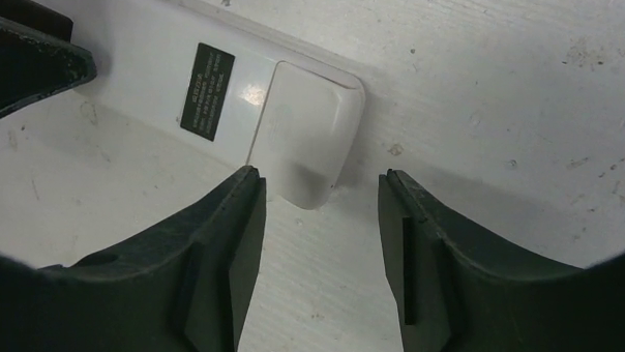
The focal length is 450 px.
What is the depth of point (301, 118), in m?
0.172
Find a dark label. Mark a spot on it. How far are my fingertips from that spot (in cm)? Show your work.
Where the fingertips would meet: pixel (320, 175), depth ≈ 14.9 cm
Dark label: pixel (212, 64), depth ≈ 17.9 cm
Ahead = object depth - fingertip depth = 17.9 - 14.9 = 3.0 cm
Right of the fingertips ≈ -4.4 cm
Down from the fingertips ≈ -4.0 cm
Distance = sqrt(ahead^2 + right^2 + down^2) = sqrt(3.0^2 + (-4.4)^2 + (-4.0)^2) = 6.7 cm
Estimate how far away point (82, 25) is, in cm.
19.7
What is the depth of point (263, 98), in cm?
17.5
